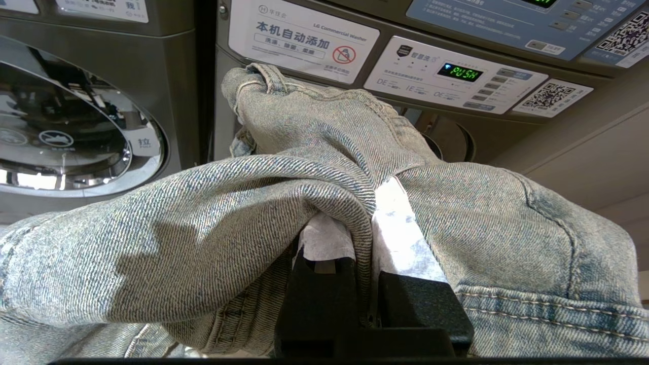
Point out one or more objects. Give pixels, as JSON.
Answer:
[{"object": "faded denim garment", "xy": [203, 213]}]

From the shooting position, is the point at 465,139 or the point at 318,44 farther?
the point at 465,139

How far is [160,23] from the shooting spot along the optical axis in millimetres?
452

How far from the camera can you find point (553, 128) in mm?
694

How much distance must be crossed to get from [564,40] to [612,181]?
599 mm

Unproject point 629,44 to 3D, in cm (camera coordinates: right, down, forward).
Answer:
(45.3, -20.9, 49.3)

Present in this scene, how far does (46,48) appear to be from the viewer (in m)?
0.46

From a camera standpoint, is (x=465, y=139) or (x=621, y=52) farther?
(x=465, y=139)

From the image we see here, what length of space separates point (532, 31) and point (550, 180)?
576mm

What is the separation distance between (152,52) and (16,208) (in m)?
0.75

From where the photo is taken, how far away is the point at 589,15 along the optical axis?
43.4 cm

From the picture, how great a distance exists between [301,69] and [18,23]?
368 millimetres

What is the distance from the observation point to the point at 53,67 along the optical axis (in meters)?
0.50

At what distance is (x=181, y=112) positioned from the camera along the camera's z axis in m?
0.63

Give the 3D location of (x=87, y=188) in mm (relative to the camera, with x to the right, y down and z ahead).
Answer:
(-568, 10, 777)

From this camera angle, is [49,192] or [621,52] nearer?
[621,52]

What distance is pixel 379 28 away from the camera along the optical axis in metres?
0.43

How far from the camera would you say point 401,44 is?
45.7 centimetres
